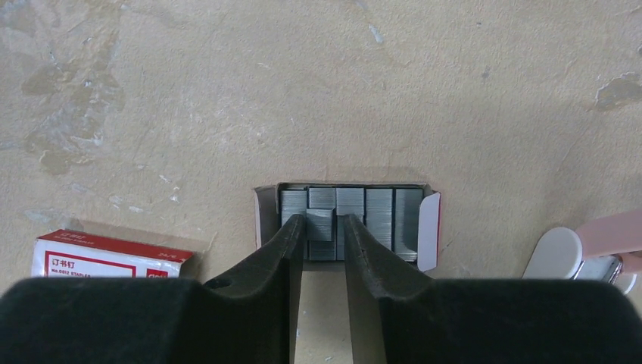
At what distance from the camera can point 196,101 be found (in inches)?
6.05

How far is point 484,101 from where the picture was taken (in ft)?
0.49

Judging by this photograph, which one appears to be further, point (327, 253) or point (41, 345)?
point (327, 253)

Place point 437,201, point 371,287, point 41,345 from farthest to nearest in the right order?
1. point 437,201
2. point 371,287
3. point 41,345

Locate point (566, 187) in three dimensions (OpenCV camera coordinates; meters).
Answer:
(0.114, 0.000, 0.155)

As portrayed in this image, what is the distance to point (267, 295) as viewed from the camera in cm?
6.5

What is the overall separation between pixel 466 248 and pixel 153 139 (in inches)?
6.33

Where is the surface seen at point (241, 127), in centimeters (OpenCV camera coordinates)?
(-4.1, -2.8, 15.5)

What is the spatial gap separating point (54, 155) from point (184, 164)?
6.5cm

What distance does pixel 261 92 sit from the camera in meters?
0.15

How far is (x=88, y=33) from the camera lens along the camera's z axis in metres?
0.15

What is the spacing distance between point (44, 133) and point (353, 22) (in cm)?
15.7

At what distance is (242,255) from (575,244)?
150 millimetres

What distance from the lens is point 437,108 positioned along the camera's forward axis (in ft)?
0.50

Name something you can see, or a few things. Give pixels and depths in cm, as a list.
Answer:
- tray [264,212]: 14.8 cm

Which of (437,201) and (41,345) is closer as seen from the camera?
(41,345)

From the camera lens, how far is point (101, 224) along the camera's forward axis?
0.16 metres

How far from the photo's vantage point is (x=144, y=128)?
0.16 meters
